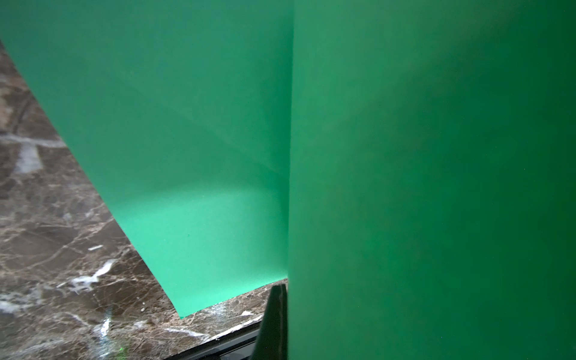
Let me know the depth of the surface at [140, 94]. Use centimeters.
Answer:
9cm
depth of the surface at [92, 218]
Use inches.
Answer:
4in
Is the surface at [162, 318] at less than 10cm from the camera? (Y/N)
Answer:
N
